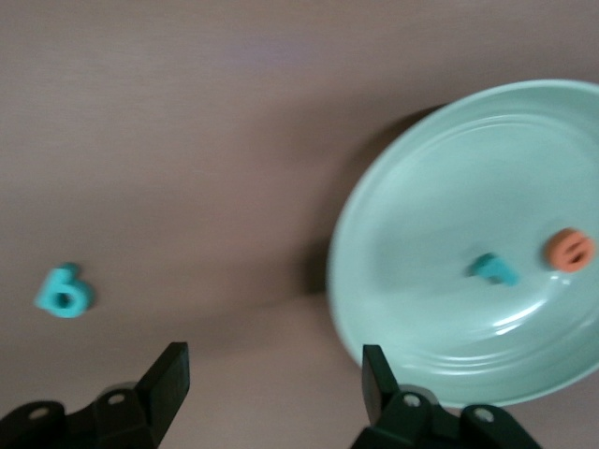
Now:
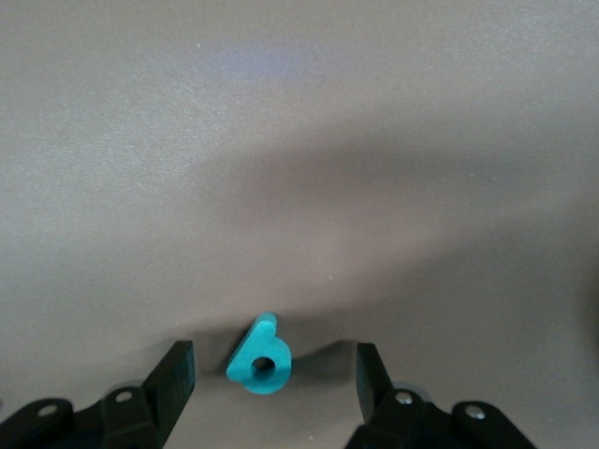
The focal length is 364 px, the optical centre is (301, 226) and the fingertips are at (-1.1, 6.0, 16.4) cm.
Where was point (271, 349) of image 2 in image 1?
[67, 287]
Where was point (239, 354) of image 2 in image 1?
[41, 290]
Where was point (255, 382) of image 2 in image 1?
[56, 309]
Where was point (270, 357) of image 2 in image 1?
[66, 293]
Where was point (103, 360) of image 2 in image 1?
out of view
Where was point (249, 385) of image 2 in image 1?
[51, 311]
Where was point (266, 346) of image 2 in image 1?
[61, 286]
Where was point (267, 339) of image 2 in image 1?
[60, 280]
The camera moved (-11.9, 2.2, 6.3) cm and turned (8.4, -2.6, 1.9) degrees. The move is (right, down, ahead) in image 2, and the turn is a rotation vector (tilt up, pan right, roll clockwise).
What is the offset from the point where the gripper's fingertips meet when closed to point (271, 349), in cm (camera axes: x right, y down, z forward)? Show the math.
In image 1: (67, 287)
Lens distortion: small
With the camera's turn undone = (67, 287) rotated by (-8.4, 2.6, -1.9) degrees = (85, 349)
Disparity in x = 85 − 271 = -186 px
Pixels from centre = 85 − 301 = -216 px
Depth = (focal length × move right − pixels from centre × move ahead) ÷ disparity = (364 × (-11.9) − (-216) × 6.3) ÷ (-186) = (-4331.6 − (-1360.8)) ÷ (-186) = -2970.8 ÷ (-186) = 16.0 cm
Right of the camera = (x − centre x) × depth ÷ focal length = (271 − 301) × 16.0 ÷ 364 = -1.3 cm
Down from the camera = (y − centre y) × depth ÷ focal length = (349 − 226) × 16.0 ÷ 364 = 5.4 cm
From the fingertips = (right, down, depth) − fingertips = (-1.3, 5.4, 16.0) − (-1.1, 6.0, 16.4) = (-0.2, -0.6, -0.4) cm
Between the fingers? yes
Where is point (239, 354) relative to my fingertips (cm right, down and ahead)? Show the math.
In image 1: (41, 290)
Lens distortion: small
With the camera's turn undone = (41, 290) rotated by (-8.4, 2.6, -1.9) degrees = (59, 352)
Disparity in x = 59 − 239 = -180 px
Pixels from centre = 59 − 301 = -242 px
Depth = (focal length × move right − pixels from centre × move ahead) ÷ disparity = (364 × (-11.9) − (-242) × 6.3) ÷ (-180) = (-4331.6 − (-1524.6)) ÷ (-180) = -2807 ÷ (-180) = 15.6 cm
Right of the camera = (x − centre x) × depth ÷ focal length = (239 − 301) × 15.6 ÷ 364 = -2.7 cm
Down from the camera = (y − centre y) × depth ÷ focal length = (354 − 226) × 15.6 ÷ 364 = 5.5 cm
From the fingertips = (right, down, depth) − fingertips = (-2.7, 5.5, 15.6) − (-1.1, 6.0, 16.4) = (-1.6, -0.5, -0.8) cm
Between the fingers? yes
